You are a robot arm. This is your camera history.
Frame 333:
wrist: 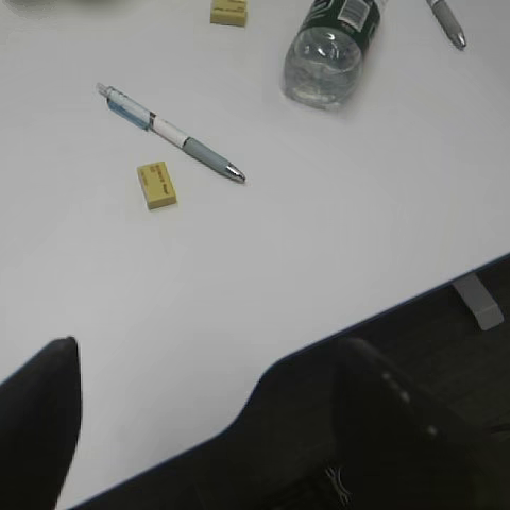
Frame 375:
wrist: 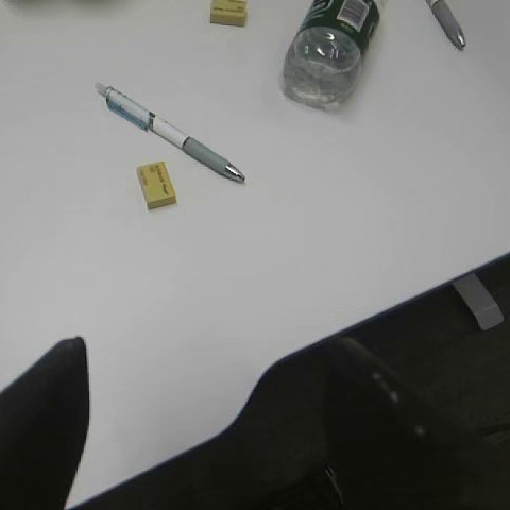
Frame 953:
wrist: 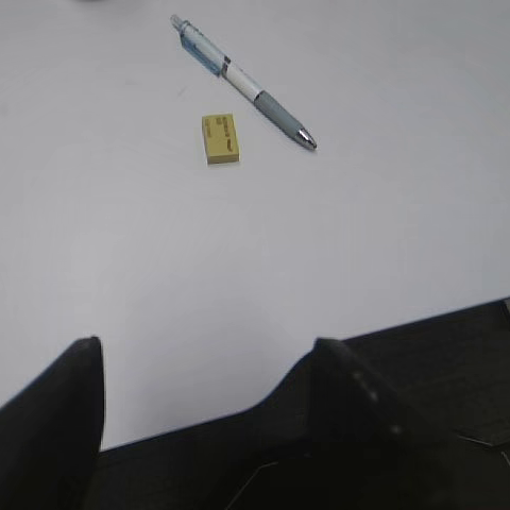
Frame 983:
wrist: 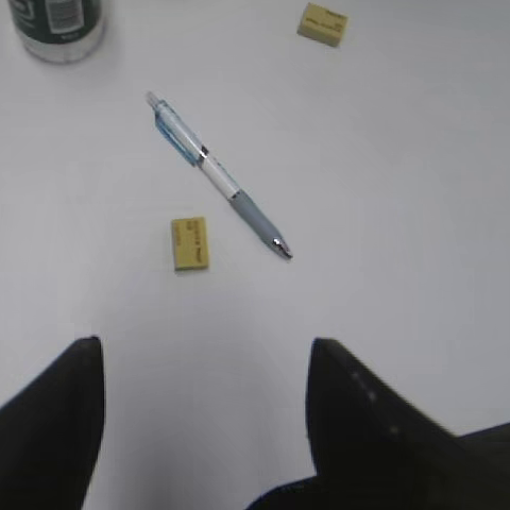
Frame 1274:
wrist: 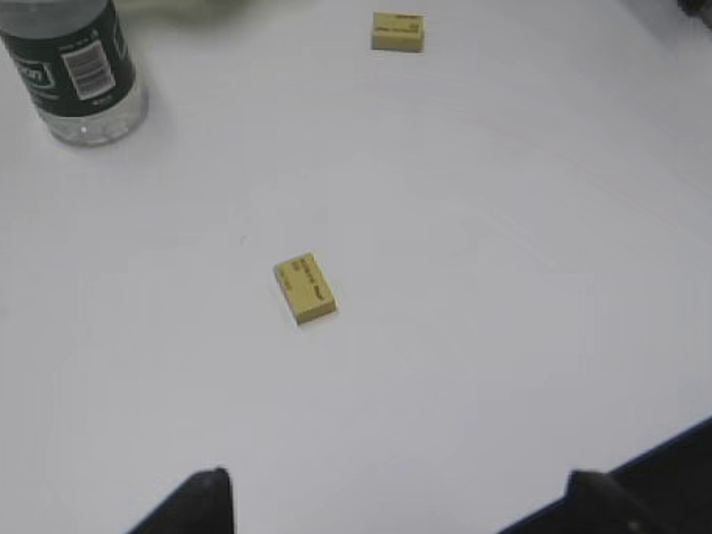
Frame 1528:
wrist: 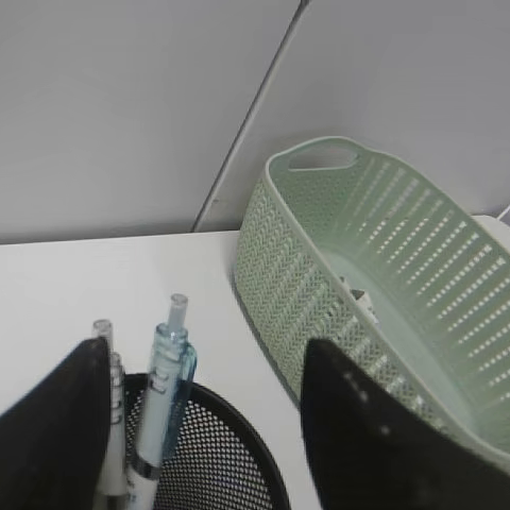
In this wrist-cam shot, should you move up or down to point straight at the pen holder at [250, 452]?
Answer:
In my own camera frame, to point at the pen holder at [250, 452] I have to go down.
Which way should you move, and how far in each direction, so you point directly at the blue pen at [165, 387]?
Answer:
The in-plane displacement between the gripper axis and the blue pen at [165, 387] amounts to 1.1 cm left and 2.4 cm down.
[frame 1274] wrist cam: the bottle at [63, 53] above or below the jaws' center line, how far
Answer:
Relative to where the jaws point in the wrist view, the bottle at [63, 53] is 5.9 cm up.
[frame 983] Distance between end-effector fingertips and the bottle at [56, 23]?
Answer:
Distance from the fingertips to the bottle at [56, 23]: 27.2 cm.
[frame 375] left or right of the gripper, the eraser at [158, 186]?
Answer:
Relative to the end effector, the eraser at [158, 186] falls on the left.
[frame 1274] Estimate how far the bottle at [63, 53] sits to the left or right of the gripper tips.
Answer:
Taken left-right from the claw, the bottle at [63, 53] is located 16.0 cm left.
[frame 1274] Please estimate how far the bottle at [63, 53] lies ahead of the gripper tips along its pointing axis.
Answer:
The forward offset of the bottle at [63, 53] from the gripper's fingertips along the gripper's axis is 30.4 cm.
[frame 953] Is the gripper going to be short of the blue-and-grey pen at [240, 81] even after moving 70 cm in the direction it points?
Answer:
nope
